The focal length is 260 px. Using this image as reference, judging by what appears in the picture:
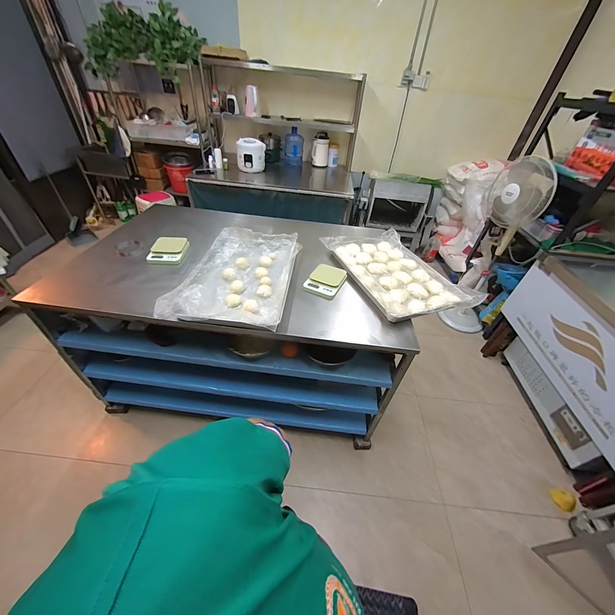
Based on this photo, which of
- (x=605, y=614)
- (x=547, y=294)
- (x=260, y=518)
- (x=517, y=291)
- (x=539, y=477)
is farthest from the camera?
(x=517, y=291)

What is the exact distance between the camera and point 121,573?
0.420 ft

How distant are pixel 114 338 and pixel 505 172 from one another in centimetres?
296.0

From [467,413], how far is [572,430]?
0.515 m

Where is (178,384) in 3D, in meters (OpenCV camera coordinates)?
(-0.682, 0.408, 1.392)

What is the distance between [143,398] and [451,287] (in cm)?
186.3

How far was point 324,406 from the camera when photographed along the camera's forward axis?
4.496ft

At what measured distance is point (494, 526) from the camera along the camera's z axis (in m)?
1.327

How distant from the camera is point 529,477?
149.3 centimetres

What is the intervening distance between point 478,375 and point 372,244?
128.5 cm

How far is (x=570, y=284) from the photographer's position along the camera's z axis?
1.550m

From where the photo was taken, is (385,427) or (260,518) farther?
(385,427)

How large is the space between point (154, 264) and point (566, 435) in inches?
96.07

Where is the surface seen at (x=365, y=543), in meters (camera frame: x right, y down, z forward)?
(0.273, 1.116, 1.241)

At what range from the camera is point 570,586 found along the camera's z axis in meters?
1.092

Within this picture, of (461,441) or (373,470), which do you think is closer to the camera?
(373,470)

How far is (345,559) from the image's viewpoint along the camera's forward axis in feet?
3.942

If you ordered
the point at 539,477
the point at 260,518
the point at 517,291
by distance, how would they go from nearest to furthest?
1. the point at 260,518
2. the point at 539,477
3. the point at 517,291

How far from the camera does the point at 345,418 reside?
57.75 inches

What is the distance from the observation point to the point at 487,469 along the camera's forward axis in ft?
5.098

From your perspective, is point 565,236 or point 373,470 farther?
point 565,236

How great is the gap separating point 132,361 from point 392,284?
146.7 centimetres

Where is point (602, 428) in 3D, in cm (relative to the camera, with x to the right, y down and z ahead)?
(141.4, 57.8, 125.7)
